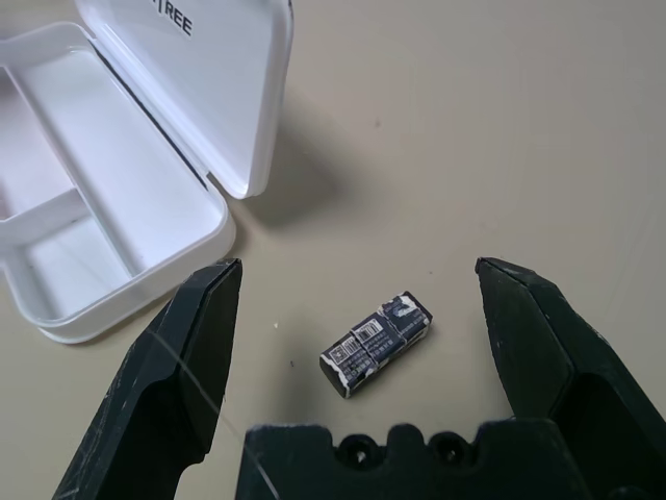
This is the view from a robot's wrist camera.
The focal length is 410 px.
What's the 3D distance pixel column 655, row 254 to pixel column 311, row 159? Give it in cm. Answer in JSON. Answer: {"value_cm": 16.4}
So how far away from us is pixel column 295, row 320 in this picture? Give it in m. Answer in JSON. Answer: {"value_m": 0.163}
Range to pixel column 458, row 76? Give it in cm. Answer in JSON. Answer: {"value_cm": 24.7}
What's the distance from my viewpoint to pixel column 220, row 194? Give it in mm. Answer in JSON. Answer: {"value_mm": 183}
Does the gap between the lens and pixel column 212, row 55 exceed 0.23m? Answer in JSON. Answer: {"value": false}
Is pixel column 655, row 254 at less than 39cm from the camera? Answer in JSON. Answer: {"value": true}
